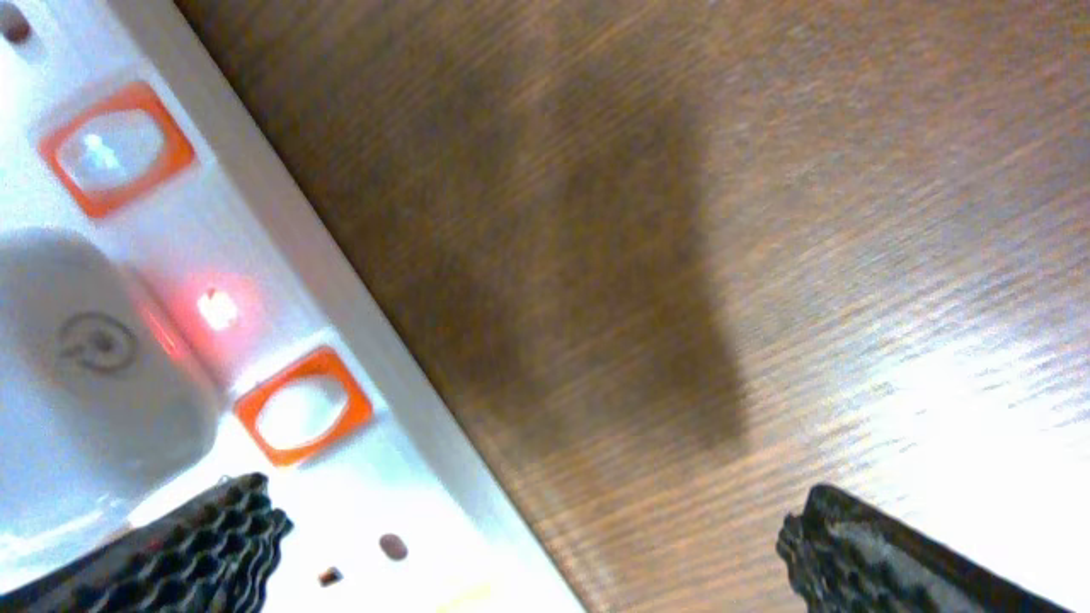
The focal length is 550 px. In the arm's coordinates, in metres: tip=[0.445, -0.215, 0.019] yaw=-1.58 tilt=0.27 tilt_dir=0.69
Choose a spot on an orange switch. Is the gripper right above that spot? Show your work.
Orange switch: pixel (304, 409)
Where the gripper would land: (561, 439)
Error right in the image ~ -0.043 m
Error up in the image ~ 0.015 m
Image right, in the arm's axes = (cos(yaw), sin(yaw)) = (cos(-1.58), sin(-1.58)) = (-0.009, -1.000)
Image up, in the arm's axes = (-sin(yaw), cos(yaw)) = (1.000, -0.009)
Move = error right * image right + error up * image up = -0.043 * (-0.009, -1.000) + 0.015 * (1.000, -0.009) = (0.015, 0.043) m
New position = tip + move = (0.445, -0.215) + (0.015, 0.043) = (0.460, -0.172) m
Length of the move = sqrt(0.015**2 + 0.043**2) = 0.046 m
Lined up (within 0.02 m)? 0.046 >= 0.02, so no
